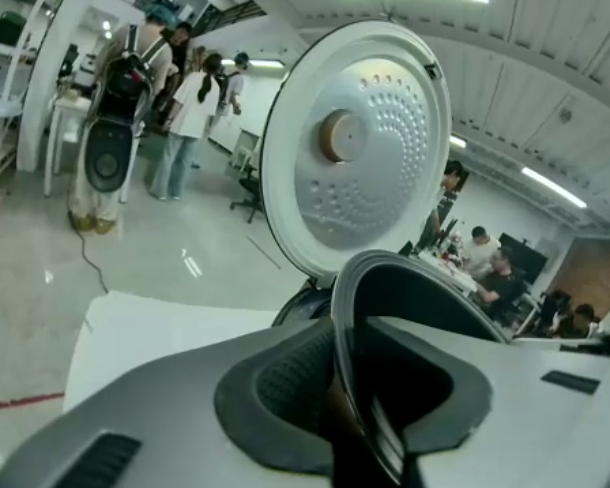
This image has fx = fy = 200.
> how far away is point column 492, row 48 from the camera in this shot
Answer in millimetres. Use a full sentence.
The estimated depth of point column 492, row 48 from the camera is 789 mm.
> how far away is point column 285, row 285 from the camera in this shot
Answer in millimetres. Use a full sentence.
The estimated depth of point column 285, row 285 from the camera is 1883 mm.
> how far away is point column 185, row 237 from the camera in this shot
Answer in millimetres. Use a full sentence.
The estimated depth of point column 185, row 237 from the camera is 1853 mm.
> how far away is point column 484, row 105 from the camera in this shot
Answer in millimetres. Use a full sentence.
The estimated depth of point column 484, row 105 from the camera is 1699 mm.
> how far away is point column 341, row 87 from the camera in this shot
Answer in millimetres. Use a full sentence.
The estimated depth of point column 341, row 87 from the camera is 125 mm.
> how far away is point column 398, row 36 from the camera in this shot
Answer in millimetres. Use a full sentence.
The estimated depth of point column 398, row 36 from the camera is 106 mm.
